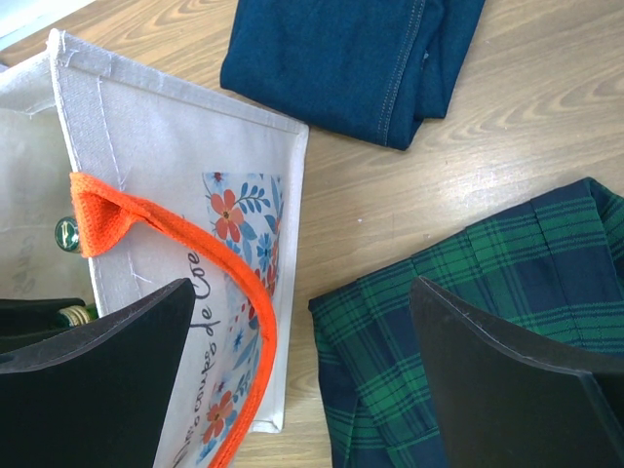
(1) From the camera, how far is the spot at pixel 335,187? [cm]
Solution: roughly 40 centimetres
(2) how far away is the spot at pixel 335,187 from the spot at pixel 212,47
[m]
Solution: roughly 0.22 metres
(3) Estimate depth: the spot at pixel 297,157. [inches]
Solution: roughly 16 inches
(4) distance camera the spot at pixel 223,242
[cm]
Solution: roughly 28 centimetres
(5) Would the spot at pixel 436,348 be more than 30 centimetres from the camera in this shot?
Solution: nope
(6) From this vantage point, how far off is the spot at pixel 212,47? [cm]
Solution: roughly 44 centimetres
